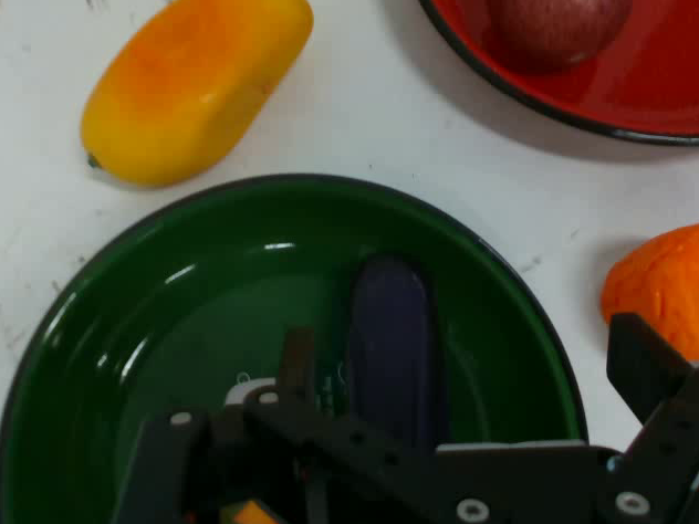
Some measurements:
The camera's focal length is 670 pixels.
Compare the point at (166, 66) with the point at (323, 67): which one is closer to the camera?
The point at (166, 66)
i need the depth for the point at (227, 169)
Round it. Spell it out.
Thirteen inches
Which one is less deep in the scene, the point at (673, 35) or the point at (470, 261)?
The point at (470, 261)
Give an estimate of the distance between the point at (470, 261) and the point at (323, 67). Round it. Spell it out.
Five inches
